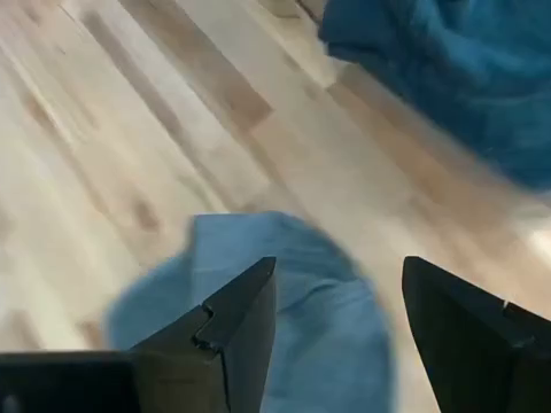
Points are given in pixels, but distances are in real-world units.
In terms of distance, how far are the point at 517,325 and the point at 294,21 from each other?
340 millimetres

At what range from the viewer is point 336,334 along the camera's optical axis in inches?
10.74

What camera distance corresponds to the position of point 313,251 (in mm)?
294

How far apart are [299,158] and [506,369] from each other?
276mm

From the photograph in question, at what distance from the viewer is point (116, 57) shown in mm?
398

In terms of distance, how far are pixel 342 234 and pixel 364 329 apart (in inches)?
3.02

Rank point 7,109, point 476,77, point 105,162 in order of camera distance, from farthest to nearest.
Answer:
point 7,109 > point 105,162 > point 476,77

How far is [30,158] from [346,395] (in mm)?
390

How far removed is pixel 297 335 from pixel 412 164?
0.16 m

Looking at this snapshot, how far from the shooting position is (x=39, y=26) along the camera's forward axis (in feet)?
1.43

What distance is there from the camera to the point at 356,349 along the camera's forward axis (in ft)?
0.89

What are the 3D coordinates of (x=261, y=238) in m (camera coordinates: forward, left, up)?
(0.291, 0.010, -0.024)

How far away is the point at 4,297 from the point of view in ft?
1.31

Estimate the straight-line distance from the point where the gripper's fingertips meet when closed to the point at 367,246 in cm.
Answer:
19.7

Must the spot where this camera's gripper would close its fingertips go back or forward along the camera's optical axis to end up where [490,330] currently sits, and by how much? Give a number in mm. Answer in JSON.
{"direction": "back", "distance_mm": 46}

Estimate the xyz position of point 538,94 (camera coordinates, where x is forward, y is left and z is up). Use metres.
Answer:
(0.192, -0.146, 0.062)

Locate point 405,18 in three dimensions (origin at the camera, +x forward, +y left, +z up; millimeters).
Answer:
(180, -65, 94)

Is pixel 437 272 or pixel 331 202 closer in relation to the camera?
pixel 437 272

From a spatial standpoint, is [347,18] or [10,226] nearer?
[347,18]

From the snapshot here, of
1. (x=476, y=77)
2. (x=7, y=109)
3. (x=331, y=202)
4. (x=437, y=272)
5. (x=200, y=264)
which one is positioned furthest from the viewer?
(x=7, y=109)

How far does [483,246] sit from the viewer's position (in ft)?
0.89

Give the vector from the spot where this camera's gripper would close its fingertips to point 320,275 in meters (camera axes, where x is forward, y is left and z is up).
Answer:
(0.176, -0.014, -0.035)

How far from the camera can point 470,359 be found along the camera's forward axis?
0.07 metres

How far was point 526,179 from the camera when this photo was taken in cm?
23.4

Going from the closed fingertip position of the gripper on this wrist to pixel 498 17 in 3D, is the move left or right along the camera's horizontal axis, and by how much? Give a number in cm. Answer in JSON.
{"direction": "right", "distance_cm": 9.7}

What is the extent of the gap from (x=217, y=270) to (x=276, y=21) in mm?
234

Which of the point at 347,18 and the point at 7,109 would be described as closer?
the point at 347,18
